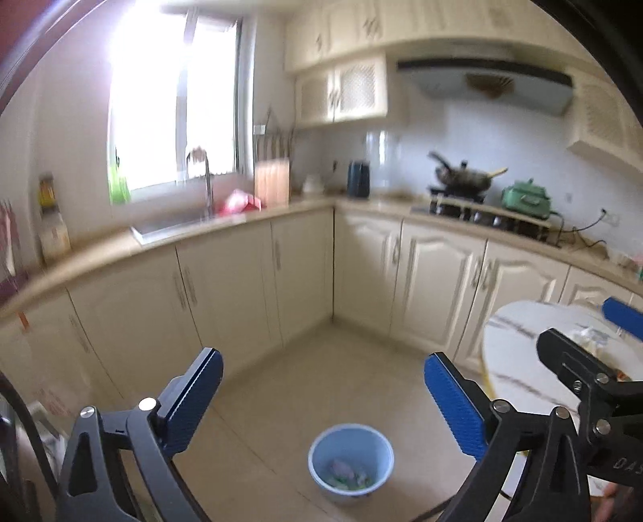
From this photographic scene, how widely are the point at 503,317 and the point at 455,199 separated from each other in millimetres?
703

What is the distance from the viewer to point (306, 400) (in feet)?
3.519

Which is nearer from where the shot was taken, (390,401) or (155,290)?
(155,290)

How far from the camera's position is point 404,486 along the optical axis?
2.125ft

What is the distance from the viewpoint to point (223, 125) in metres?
1.325

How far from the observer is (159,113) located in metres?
1.006

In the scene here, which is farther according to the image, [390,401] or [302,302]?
[302,302]

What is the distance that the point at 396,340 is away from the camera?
129.0 centimetres

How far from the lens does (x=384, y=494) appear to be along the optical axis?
630 millimetres

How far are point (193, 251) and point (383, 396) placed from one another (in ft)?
3.303

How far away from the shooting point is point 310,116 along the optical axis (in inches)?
58.66

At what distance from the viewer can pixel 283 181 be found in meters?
1.182

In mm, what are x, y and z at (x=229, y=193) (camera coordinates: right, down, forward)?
(-543, -513, 1393)

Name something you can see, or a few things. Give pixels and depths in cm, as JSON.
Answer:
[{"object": "bin", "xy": [351, 462], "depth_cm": 66.3}]

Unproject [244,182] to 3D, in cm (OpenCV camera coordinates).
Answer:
(-47.0, -60.4, 144.9)

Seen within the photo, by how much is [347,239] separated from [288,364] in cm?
71.1

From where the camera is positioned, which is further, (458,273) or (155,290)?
(458,273)

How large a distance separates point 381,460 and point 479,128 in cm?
164.2
